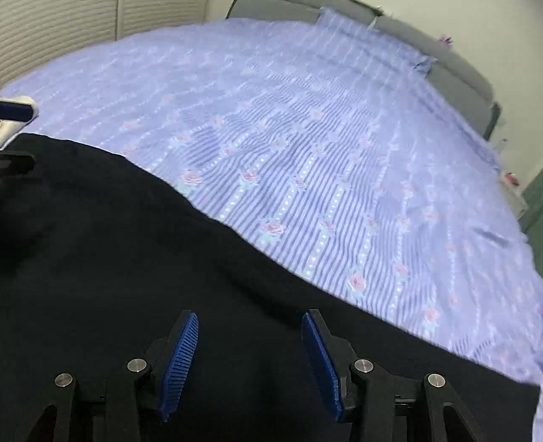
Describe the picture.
A gripper with blue-tipped fingers is over a black cloth lying on a bed with a lilac striped, floral sheet.

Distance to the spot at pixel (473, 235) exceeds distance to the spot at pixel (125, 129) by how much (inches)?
2.4 inches

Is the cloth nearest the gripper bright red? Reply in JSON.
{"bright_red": false, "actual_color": "black"}

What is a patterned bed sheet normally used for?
Covering a mattress

